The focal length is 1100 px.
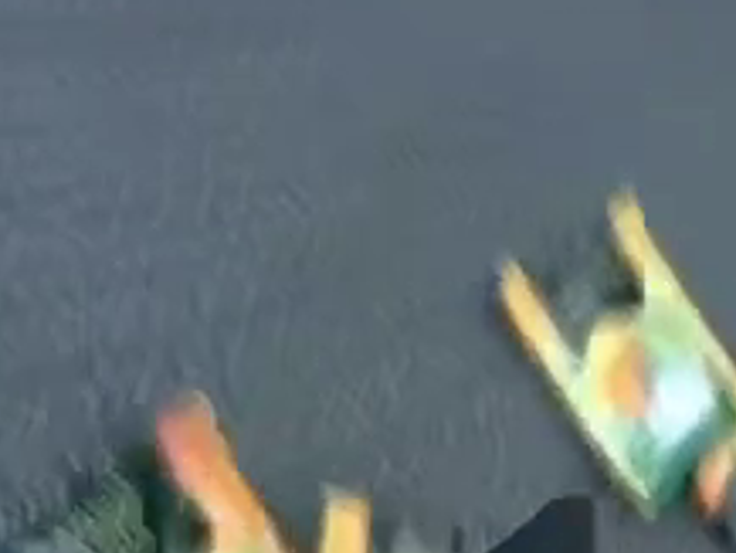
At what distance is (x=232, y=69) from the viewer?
0.279 meters

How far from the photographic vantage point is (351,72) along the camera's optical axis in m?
0.297

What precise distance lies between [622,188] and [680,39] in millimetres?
79

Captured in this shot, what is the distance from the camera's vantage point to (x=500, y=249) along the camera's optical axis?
0.985ft

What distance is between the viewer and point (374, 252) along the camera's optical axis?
0.279m

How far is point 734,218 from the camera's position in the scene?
1.176ft

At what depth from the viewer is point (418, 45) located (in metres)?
0.313

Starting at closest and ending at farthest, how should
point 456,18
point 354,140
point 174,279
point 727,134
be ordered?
point 174,279 < point 354,140 < point 456,18 < point 727,134

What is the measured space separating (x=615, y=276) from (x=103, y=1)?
14.8cm

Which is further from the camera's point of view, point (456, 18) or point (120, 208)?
point (456, 18)

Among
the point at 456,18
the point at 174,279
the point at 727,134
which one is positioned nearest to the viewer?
the point at 174,279

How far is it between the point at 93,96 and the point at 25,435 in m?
0.076

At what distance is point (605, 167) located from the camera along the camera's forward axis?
1.095ft

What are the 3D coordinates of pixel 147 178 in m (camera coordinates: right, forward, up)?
(-0.045, 0.257, 0.021)

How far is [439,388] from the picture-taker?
0.272 m

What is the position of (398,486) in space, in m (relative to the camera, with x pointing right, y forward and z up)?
(0.007, 0.256, -0.048)

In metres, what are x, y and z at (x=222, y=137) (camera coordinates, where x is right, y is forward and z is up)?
(-0.031, 0.270, 0.031)

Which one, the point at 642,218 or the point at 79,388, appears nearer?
the point at 79,388

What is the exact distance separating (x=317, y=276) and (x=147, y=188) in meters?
0.041

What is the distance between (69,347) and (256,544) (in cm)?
5.3

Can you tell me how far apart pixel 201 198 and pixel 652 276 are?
0.134 m

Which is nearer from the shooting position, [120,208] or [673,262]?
[120,208]

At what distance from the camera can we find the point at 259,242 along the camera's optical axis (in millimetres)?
263
